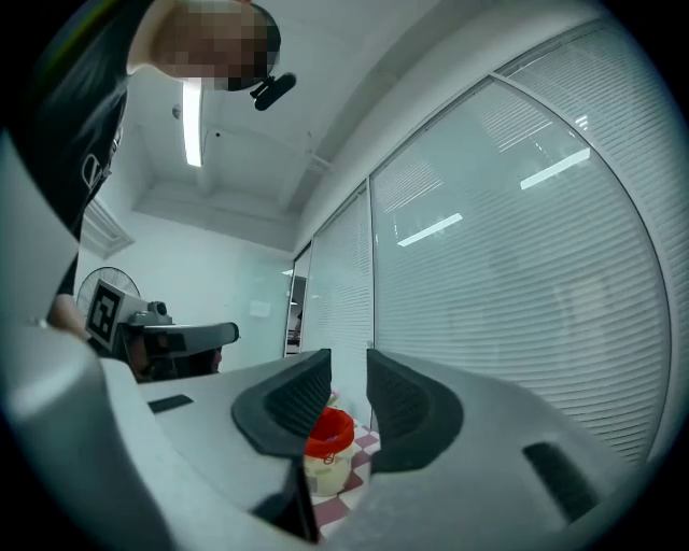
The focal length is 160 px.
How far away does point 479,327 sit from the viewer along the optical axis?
411 mm

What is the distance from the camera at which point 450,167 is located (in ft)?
1.918

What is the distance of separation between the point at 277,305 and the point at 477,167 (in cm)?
267.0

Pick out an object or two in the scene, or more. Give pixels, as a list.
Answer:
- container [328,433]

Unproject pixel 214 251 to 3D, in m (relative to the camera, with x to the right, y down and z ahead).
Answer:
(-2.018, -0.308, 2.072)

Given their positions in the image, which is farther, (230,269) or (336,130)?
(230,269)

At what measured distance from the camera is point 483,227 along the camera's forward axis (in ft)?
1.479

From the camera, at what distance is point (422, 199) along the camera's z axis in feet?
2.322

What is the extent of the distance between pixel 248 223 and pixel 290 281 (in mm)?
1287

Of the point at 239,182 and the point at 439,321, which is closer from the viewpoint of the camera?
the point at 439,321

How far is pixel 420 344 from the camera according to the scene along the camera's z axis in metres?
0.579

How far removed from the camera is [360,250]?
43.31 inches

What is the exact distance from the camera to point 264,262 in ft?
8.020

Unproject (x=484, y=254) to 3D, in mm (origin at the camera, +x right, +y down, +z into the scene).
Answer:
(460, -56, 439)

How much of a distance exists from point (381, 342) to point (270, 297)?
209.8 cm

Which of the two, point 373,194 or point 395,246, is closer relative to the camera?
point 395,246

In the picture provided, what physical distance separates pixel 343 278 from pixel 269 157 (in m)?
2.245

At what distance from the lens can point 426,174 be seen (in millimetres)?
700
